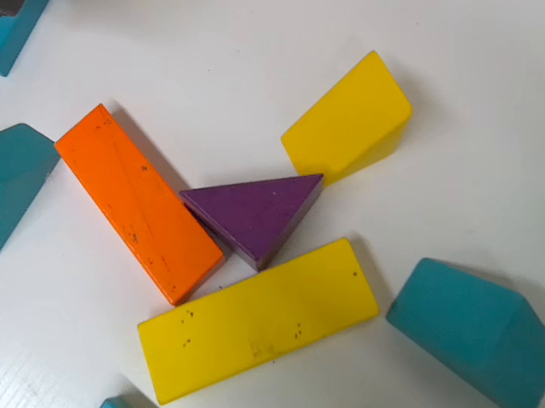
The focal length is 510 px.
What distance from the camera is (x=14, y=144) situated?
220 mm

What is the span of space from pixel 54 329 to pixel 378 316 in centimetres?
13.6

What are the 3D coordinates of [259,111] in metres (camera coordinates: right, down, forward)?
(-0.007, -0.042, 0.244)

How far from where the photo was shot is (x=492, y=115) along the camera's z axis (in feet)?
0.805

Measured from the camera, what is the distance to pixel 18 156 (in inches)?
8.53

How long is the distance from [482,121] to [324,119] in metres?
0.073

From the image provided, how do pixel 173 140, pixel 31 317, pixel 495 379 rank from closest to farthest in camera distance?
1. pixel 495 379
2. pixel 31 317
3. pixel 173 140

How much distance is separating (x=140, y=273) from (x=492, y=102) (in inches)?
6.79

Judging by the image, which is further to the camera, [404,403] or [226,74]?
[226,74]

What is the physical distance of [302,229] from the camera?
0.229 metres

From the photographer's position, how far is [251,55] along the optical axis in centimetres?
25.1

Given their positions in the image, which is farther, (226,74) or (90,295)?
(226,74)

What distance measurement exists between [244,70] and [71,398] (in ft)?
0.521

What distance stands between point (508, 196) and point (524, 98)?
0.045 m

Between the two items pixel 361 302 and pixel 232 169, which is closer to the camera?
pixel 361 302

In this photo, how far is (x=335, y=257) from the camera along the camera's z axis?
213 millimetres

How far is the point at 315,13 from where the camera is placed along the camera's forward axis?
0.848 ft

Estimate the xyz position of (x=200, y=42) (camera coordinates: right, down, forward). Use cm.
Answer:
(-3.7, -7.7, 25.3)

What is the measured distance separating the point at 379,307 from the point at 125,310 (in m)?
0.106

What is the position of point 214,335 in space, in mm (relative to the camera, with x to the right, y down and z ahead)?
(-24, 47, 204)

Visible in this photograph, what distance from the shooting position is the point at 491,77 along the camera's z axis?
0.250 meters

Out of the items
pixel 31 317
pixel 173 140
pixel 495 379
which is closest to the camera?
pixel 495 379

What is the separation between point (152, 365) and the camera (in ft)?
0.654
